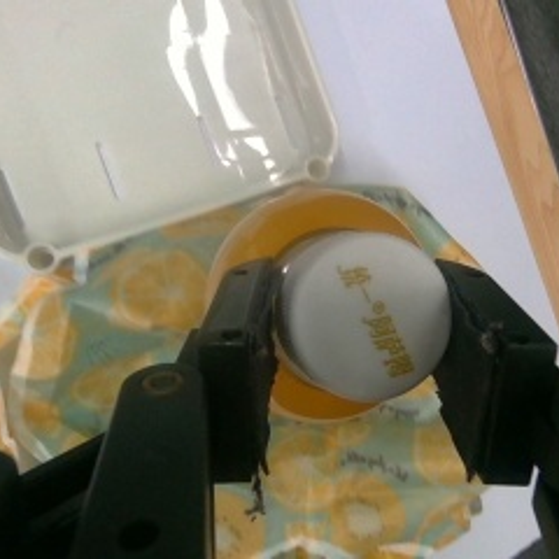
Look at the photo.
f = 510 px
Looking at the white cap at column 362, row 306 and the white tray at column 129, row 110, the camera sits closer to the white cap.
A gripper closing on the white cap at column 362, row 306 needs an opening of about 3.1 centimetres.
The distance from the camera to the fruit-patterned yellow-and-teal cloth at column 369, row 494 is 26.6 centimetres.
